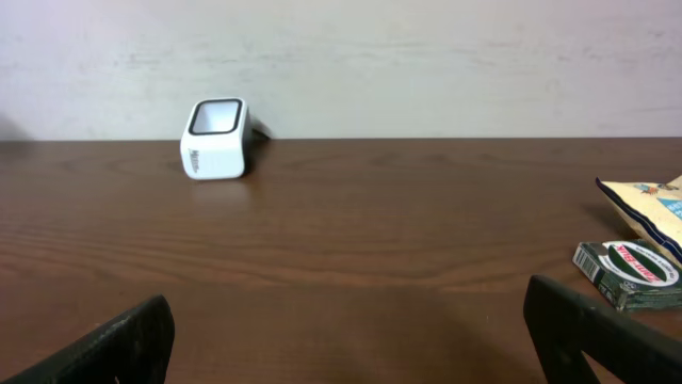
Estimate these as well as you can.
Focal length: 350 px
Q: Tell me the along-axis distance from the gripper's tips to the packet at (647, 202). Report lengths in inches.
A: About 9.0 in.
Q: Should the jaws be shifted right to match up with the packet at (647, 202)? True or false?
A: True
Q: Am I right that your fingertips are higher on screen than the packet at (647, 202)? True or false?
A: False.
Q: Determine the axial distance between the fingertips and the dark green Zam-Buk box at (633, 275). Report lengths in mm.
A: 159 mm or so.
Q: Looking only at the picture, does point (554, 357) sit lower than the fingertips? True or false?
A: True.
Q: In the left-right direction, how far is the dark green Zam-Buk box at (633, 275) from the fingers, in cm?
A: Probably 24.4 cm right.
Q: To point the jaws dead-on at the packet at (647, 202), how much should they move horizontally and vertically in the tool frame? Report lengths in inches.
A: Go 11.8 in right and 3.1 in down.
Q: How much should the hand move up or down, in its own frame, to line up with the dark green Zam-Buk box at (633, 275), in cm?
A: Move the gripper 11.1 cm down.
